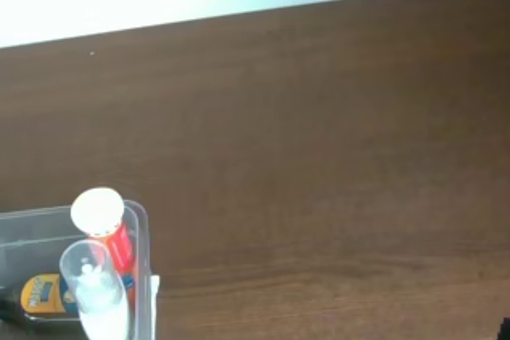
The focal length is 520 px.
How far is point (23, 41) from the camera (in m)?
0.731
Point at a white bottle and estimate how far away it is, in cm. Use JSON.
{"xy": [86, 265], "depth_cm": 31.0}
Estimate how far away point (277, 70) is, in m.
0.634
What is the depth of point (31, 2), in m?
0.691
